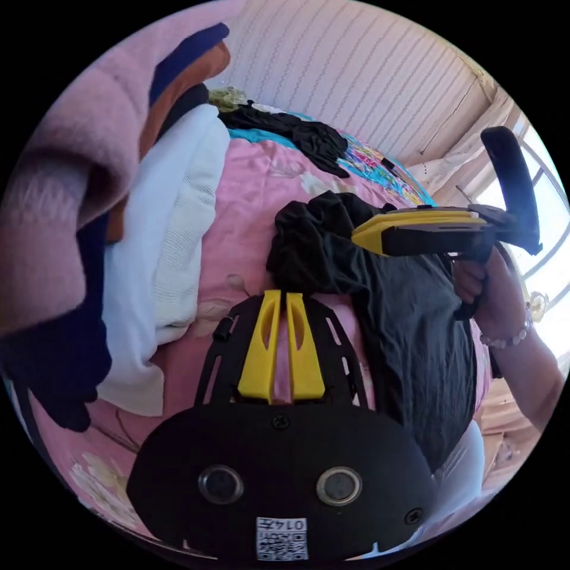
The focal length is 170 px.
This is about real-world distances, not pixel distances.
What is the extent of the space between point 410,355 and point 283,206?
33.4cm

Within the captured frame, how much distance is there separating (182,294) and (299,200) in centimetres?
25.9

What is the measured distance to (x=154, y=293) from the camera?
0.096 m

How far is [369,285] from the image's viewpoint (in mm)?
235

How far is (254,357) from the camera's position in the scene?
74 millimetres

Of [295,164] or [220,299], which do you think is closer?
[220,299]

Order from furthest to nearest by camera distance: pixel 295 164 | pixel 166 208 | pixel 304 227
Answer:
pixel 295 164 → pixel 304 227 → pixel 166 208

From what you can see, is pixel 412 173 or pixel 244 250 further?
pixel 412 173

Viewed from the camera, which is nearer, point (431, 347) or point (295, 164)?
point (431, 347)

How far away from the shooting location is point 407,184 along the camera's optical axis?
2.769ft

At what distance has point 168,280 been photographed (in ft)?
0.372

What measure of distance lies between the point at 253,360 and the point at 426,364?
33.4 cm

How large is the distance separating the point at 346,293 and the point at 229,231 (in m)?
0.184

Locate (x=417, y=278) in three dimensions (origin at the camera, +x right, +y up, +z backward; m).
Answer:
(0.308, 0.030, -0.320)

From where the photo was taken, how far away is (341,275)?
0.211m

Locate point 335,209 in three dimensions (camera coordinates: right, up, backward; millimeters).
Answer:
(77, 128, -237)

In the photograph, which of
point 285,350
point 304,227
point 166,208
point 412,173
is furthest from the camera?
point 412,173

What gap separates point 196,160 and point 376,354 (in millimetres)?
319

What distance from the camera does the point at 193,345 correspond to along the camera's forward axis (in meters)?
0.141

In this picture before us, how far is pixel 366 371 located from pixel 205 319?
7.92 inches

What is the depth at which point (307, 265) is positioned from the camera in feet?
0.616

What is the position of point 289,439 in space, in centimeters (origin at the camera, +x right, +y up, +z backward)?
(0.1, -4.6, -4.0)

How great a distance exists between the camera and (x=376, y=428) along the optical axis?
0.134ft
